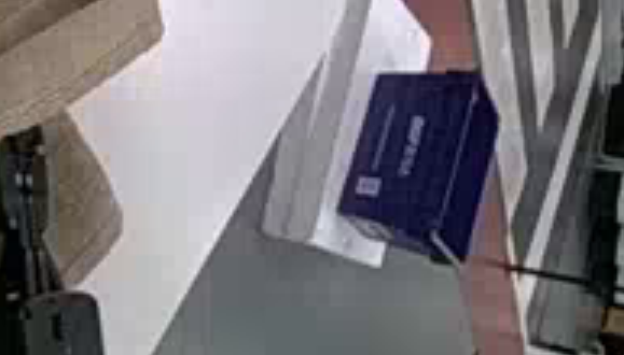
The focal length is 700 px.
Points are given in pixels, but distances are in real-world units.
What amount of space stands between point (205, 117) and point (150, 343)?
186 mm

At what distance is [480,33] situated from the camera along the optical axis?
4244mm

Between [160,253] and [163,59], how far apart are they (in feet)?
0.50

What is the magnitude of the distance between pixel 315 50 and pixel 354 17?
5.527ft

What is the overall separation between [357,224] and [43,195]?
2030 mm

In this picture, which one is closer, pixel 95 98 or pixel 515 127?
pixel 95 98

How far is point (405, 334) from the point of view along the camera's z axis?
3.89 metres

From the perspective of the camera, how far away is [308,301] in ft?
9.44

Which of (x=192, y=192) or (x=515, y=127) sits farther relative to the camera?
(x=515, y=127)

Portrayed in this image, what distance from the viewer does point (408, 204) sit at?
2.19m

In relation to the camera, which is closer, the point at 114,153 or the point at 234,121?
the point at 114,153

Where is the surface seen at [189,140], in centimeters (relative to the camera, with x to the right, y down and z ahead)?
(-9.9, -3.0, 55.4)

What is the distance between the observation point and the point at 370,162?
7.534ft

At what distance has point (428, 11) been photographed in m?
3.51

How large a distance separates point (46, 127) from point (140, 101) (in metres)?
0.12

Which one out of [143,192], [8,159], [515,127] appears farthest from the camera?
[515,127]

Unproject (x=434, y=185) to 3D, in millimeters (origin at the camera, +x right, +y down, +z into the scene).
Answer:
(346, 19, 2173)

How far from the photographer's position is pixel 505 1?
4.57m

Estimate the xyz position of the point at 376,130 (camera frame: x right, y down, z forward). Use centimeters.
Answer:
(19.6, -15.4, 233.3)

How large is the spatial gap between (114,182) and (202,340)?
1875mm

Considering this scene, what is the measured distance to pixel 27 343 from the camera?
0.29 meters

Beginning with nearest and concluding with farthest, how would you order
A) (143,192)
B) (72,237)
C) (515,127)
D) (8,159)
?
(8,159) → (72,237) → (143,192) → (515,127)

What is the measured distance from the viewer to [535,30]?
5306 millimetres
